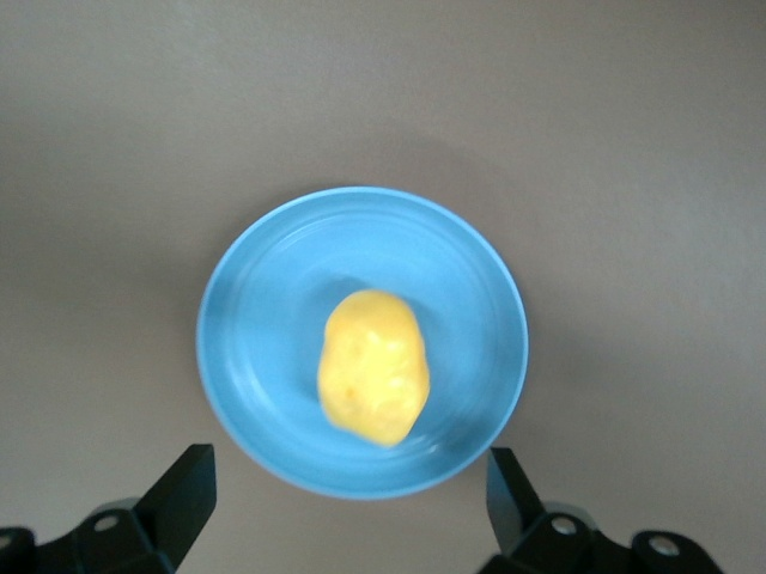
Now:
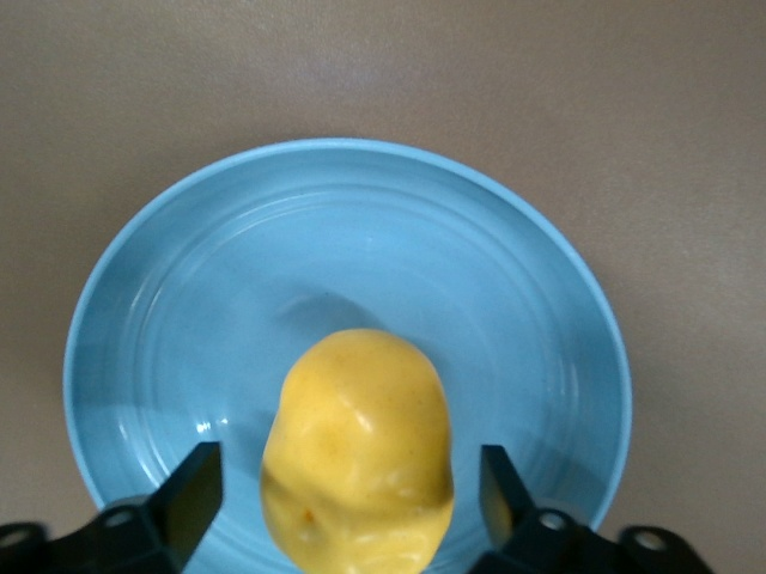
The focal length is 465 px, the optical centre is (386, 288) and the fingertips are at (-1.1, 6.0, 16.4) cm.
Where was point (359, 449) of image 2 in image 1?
[372, 349]
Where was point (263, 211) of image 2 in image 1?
[302, 231]
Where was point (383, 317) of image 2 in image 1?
[378, 285]
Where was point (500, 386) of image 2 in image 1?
[454, 319]
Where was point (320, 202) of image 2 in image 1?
[335, 222]
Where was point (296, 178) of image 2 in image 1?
[319, 211]
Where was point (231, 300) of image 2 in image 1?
[287, 285]
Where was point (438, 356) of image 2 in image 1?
[414, 303]
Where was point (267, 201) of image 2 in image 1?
[304, 225]
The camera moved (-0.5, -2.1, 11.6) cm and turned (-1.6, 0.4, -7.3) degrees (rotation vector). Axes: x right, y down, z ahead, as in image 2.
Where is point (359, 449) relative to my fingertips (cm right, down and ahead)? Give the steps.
In image 1: (372, 349)
Lens distortion: small
Corrected for the turn = (372, 349) rotated by (1.6, -0.4, 7.3) degrees = (362, 333)
Parallax in y = 333 − 449 = -116 px
Pixels from centre = 333 − 288 = 45 px
Depth = (focal length × move down − pixels from centre × move ahead) / parallax = (465 × (-2.1) − 45 × 11.6) / (-116) = (-976.5 − 522) / (-116) = -1498.5 / (-116) = 12.9 cm
Right of the camera = (x − centre x) × depth / focal length = (359 − 386) × 12.9 / 465 = -0.7 cm
Down from the camera = (y − centre y) × depth / focal length = (449 − 288) × 12.9 / 465 = 4.5 cm
Offset = (right, down, depth) − fingertips = (-0.7, 4.5, 12.9) − (-1.1, 6.0, 16.4) = (0.4, -1.5, -3.5) cm
Between the fingers? no
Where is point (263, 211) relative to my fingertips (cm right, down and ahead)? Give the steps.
In image 1: (302, 231)
Lens distortion: small
Corrected for the turn = (302, 231) rotated by (1.6, -0.4, 7.3) degrees = (307, 207)
Parallax in x = 307 − 263 = 44 px
Pixels from centre = 307 − 386 = -79 px
Depth = (focal length × move right − pixels from centre × move ahead) / parallax = (465 × (-0.5) − (-79) × 11.6) / 44 = (-232.5 − (-916.4)) / 44 = 683.9 / 44 = 15.5 cm
Right of the camera = (x − centre x) × depth / focal length = (263 − 386) × 15.5 / 465 = -4.1 cm
Down from the camera = (y − centre y) × depth / focal length = (211 − 288) × 15.5 / 465 = -2.6 cm
Offset = (right, down, depth) − fingertips = (-4.1, -2.6, 15.5) − (-1.1, 6.0, 16.4) = (-3.0, -8.6, -0.9) cm
Between the fingers? no
